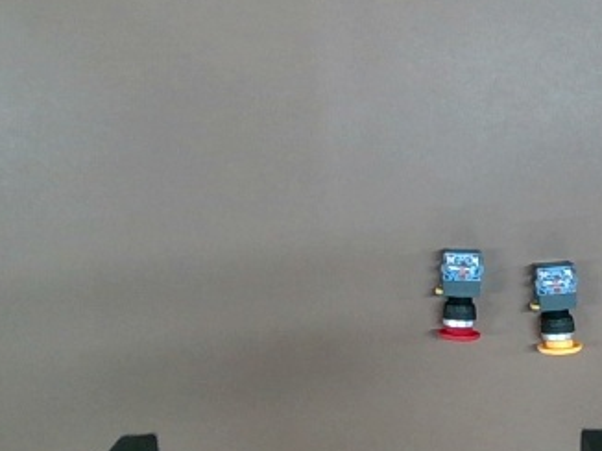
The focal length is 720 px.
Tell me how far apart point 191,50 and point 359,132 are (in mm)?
165

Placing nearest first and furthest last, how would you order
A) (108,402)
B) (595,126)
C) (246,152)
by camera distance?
(595,126) → (246,152) → (108,402)

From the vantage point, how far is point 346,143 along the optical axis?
0.63m

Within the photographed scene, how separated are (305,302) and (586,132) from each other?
292 millimetres

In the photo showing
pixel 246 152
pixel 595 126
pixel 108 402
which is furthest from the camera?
pixel 108 402

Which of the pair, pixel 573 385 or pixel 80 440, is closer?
pixel 573 385

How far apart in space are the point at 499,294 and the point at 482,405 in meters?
0.10

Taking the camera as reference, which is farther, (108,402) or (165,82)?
(108,402)

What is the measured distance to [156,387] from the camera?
0.69 meters

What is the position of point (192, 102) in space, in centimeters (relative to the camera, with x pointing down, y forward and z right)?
(-11.0, 65.2, -9.4)

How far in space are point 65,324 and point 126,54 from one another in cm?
25.1

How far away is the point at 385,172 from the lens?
2.065 ft

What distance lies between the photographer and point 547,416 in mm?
628

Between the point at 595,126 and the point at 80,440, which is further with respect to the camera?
the point at 80,440

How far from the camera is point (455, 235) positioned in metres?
0.62

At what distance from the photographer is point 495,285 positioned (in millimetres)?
623

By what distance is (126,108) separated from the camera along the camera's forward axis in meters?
0.66

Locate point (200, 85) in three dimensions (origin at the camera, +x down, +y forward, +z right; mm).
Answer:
(-124, 649, -87)

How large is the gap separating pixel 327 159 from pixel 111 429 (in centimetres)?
31.8

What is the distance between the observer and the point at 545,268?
0.59 meters

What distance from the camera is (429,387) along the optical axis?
64.4 centimetres

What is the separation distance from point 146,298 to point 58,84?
20.7 cm

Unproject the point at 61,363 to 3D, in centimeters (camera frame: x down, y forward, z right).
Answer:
(12.4, 70.0, -21.4)
